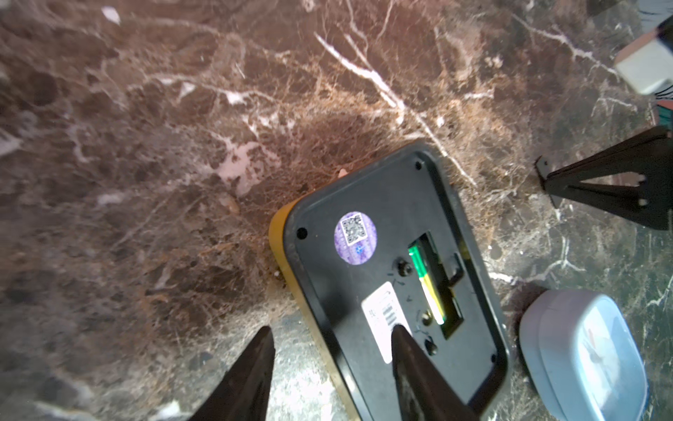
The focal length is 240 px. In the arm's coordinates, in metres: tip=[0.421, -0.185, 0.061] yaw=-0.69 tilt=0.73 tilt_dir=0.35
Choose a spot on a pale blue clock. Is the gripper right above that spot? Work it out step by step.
Pale blue clock: pixel (583, 357)
Going straight down, the gripper lands at: (325, 332)
Error right in the picture: about 0.209 m
Error up in the picture: about -0.046 m
Picture right, in the arm's axes = (cos(yaw), sin(yaw)) = (cos(-0.69), sin(-0.69)) = (0.771, -0.637)
Picture up, in the arm's axes = (-sin(yaw), cos(yaw)) = (0.637, 0.771)
Move = error right * picture right + error up * picture up = 0.209 * (0.771, -0.637) + (-0.046) * (0.637, 0.771) = (0.132, -0.169) m
Goal = tip + move = (0.421, -0.185) + (0.132, -0.169) = (0.553, -0.354) m
Length of the move = sqrt(0.132^2 + (-0.169)^2) = 0.214 m
Lined up (within 0.02 m)? 0.214 >= 0.02, so no
